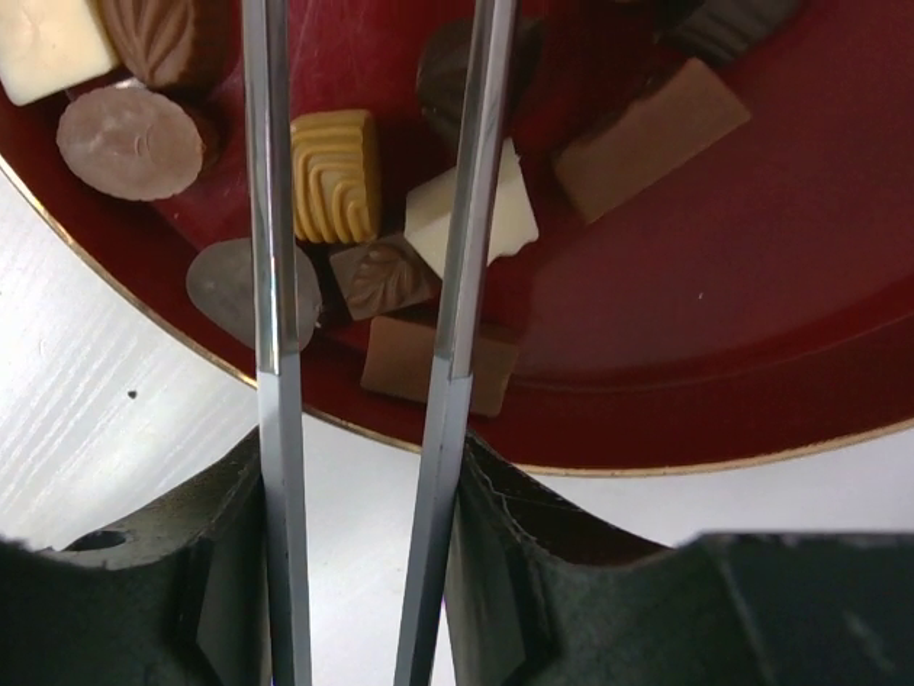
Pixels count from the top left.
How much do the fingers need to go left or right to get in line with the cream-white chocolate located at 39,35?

6.9 centimetres to the left, approximately.

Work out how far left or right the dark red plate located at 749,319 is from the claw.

Approximately 9.7 centimetres to the right.

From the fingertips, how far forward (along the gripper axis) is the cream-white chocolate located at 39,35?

Something like 5.5 centimetres.

